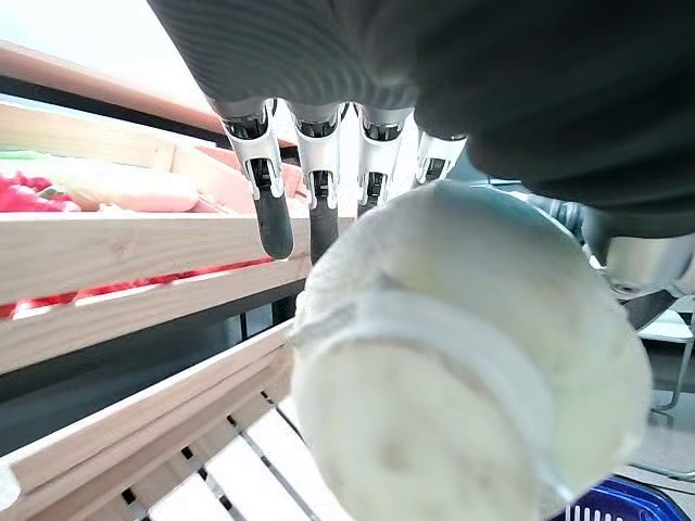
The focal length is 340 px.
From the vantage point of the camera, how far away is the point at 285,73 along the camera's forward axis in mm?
79

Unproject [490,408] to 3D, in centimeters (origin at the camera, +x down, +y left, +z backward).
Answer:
(3.8, -4.0, -10.1)

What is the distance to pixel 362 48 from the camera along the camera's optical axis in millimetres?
64

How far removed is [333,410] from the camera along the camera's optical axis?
0.12 meters

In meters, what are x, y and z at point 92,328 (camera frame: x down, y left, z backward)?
(0.045, 0.258, -0.334)

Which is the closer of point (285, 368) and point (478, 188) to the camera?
point (478, 188)

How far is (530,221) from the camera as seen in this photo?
0.09 metres

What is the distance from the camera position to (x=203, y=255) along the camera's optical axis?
412mm

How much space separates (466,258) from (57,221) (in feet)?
1.03

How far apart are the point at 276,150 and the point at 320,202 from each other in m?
0.04

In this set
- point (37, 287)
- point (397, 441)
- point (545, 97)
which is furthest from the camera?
point (37, 287)

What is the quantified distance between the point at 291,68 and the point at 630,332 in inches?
3.98

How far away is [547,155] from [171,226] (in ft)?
1.22

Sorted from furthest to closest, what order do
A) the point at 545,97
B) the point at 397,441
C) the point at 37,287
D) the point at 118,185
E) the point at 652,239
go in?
1. the point at 118,185
2. the point at 37,287
3. the point at 397,441
4. the point at 652,239
5. the point at 545,97

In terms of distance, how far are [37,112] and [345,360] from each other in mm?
680

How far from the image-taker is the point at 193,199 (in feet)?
2.22

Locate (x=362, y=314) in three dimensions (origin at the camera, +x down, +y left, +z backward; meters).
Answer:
(0.009, -0.002, -0.094)

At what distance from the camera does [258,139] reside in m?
0.12

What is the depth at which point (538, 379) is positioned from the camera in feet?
0.32

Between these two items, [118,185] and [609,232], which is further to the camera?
[118,185]

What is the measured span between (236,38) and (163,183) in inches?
26.19

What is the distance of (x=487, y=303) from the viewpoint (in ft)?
0.30

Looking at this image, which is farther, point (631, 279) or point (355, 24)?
point (631, 279)
